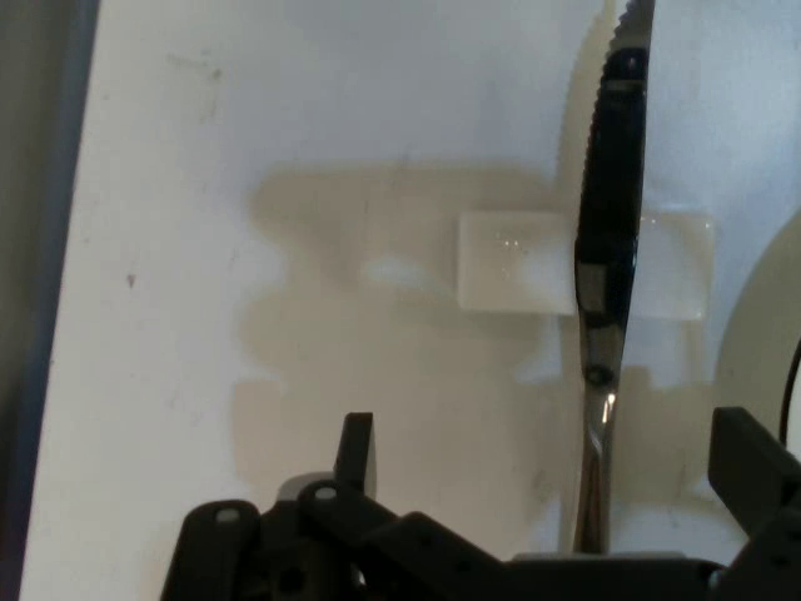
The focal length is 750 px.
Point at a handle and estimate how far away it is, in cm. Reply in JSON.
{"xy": [598, 465], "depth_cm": 24.1}
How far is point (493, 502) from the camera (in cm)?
25.6
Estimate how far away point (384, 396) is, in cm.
25.7
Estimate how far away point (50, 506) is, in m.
0.288
